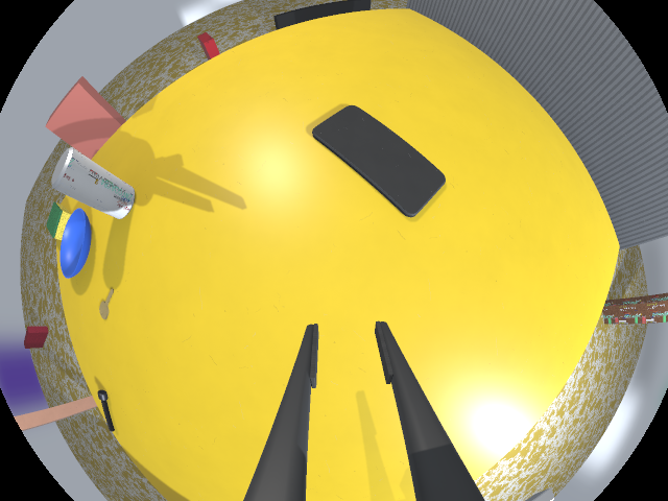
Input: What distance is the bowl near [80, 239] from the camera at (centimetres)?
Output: 21.6
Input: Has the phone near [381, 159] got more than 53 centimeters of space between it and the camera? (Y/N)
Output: N
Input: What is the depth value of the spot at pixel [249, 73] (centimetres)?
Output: 27.5
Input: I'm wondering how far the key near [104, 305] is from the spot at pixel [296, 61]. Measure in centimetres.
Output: 49.0
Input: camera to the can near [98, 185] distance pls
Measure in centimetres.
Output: 15.7
